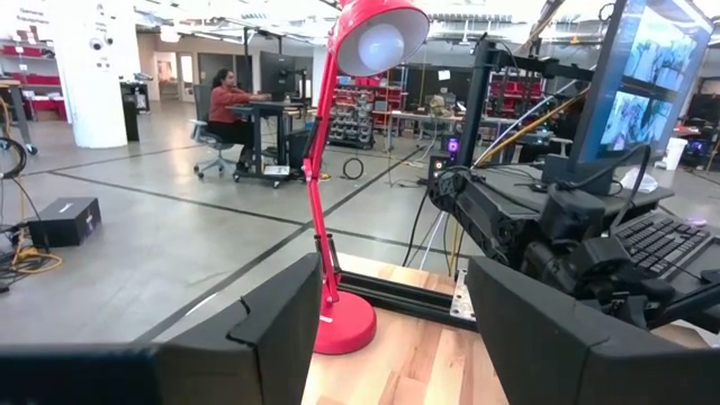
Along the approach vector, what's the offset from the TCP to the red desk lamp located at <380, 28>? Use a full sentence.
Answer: In the gripper's forward direction, the gap from the tips to the red desk lamp located at <380, 28> measures 38.1 cm.
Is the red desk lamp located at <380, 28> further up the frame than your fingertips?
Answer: Yes.
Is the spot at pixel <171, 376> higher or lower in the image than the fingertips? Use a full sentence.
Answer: In the image, the spot at pixel <171, 376> appears lower than the fingertips.
